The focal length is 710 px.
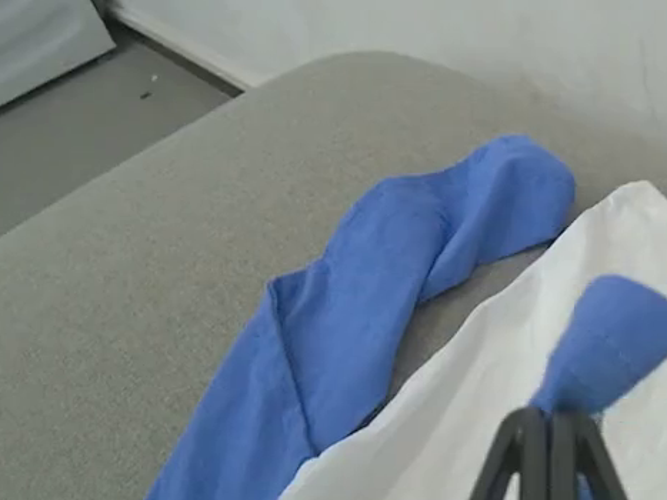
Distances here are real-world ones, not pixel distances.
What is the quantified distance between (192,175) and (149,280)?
105 millimetres

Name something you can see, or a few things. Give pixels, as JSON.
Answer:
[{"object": "blue sleeve", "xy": [622, 342]}]

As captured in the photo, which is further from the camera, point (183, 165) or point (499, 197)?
point (183, 165)

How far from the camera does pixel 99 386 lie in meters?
0.42

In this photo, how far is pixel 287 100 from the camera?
0.60 m

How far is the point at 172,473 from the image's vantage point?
1.122 ft

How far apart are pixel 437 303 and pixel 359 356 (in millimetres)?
54

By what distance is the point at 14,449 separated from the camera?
41.8 centimetres

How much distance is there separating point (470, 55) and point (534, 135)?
0.33 m

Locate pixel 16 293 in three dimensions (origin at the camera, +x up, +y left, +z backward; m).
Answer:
(-0.030, 0.193, -0.516)

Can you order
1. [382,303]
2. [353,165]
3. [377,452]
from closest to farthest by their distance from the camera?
[377,452]
[382,303]
[353,165]

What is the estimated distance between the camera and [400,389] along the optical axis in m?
0.34

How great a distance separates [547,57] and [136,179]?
1.242ft

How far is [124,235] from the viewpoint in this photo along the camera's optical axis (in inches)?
20.46

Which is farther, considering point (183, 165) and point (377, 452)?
point (183, 165)

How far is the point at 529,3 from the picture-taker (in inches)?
25.94

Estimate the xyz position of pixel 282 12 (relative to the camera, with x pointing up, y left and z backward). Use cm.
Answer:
(34.7, 6.6, -115.2)

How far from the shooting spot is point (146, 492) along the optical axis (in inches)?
14.12
